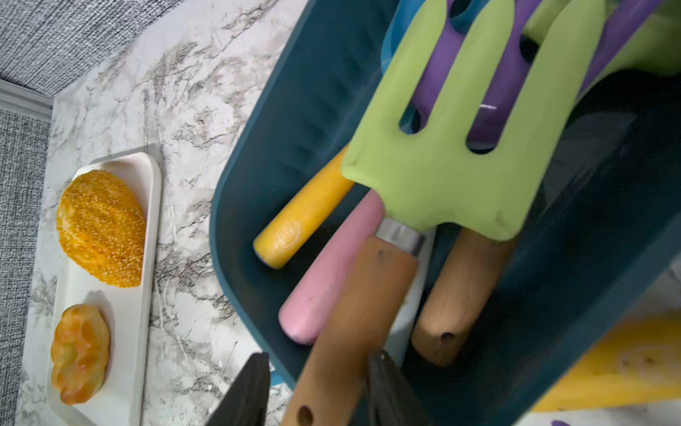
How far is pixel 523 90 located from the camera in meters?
0.10

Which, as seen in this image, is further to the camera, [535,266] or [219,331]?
[219,331]

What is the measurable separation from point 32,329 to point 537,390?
672 mm

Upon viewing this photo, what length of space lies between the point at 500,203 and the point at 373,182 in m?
0.04

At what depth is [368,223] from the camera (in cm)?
14.4

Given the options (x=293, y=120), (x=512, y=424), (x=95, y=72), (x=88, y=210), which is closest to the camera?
(x=512, y=424)

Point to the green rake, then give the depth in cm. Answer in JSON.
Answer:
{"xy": [447, 152], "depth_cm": 10.5}

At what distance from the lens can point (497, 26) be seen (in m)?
0.11

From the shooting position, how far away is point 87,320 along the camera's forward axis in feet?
0.98

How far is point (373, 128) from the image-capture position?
0.11 meters

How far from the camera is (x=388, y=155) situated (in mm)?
110

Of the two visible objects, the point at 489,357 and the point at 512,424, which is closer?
the point at 512,424

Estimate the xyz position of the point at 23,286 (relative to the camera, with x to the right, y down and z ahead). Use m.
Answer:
(-0.604, 0.132, 0.477)

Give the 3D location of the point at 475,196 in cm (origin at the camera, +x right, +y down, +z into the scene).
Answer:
(4.6, -0.5, 10.0)

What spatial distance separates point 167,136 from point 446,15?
0.31 meters

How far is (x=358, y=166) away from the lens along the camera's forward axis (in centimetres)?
11.3

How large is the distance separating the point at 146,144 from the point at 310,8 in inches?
11.72

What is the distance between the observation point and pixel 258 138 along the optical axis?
155mm
